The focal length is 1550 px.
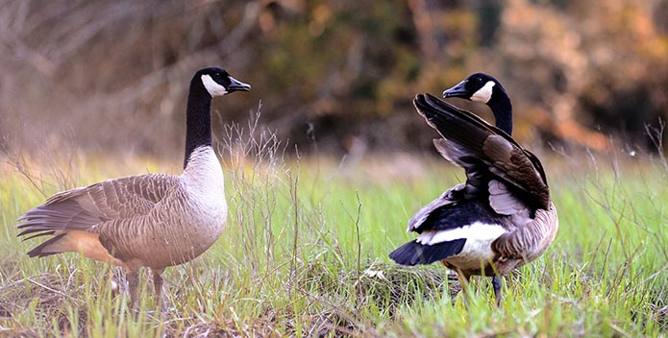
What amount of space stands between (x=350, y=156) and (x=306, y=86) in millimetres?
1718

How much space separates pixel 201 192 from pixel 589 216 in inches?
225

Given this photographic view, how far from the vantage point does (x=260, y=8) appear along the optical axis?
33.5m

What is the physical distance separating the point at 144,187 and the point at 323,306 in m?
1.38

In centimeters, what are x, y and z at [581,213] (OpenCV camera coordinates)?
(234, 42, 1470)

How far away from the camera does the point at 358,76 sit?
32.1 meters

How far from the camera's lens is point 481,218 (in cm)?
931

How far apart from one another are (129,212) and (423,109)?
204cm

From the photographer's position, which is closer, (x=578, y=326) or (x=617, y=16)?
(x=578, y=326)

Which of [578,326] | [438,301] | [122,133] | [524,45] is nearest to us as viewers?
[578,326]

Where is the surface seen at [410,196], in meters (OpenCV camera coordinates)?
(0.88, 0.31, 17.70)

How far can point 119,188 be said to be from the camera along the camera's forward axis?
32.4 ft

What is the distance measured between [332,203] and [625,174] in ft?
29.2

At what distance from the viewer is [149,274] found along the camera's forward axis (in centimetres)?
1080

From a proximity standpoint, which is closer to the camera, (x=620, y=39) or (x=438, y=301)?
(x=438, y=301)

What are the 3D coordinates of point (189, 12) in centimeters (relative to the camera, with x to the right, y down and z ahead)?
(-316, -344, 3394)

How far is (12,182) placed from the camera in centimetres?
1306

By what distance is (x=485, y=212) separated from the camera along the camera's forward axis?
9437 millimetres

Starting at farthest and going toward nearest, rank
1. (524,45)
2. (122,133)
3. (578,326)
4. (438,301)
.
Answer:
1. (524,45)
2. (122,133)
3. (438,301)
4. (578,326)

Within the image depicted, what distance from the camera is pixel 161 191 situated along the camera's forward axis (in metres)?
9.86

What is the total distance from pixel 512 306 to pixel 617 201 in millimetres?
7630

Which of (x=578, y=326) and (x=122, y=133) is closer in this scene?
(x=578, y=326)

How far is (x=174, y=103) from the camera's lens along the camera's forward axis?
33.3 meters
